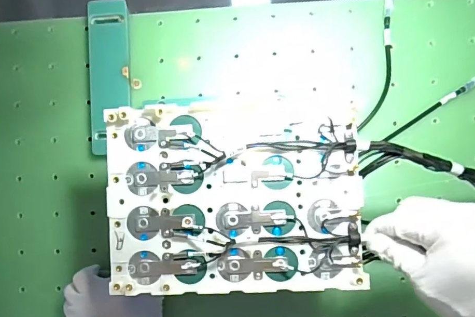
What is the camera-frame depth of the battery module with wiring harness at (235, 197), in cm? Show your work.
Opposite edges: (106, 197), (363, 197)
Physical span across the line of sight: about 24.1 cm
Apparent span = 363 - 106 = 257 px
Focal length: about 400 px
Depth = focal length * physical span / apparent span = 400 * 24.1 / 257 = 37.5 cm
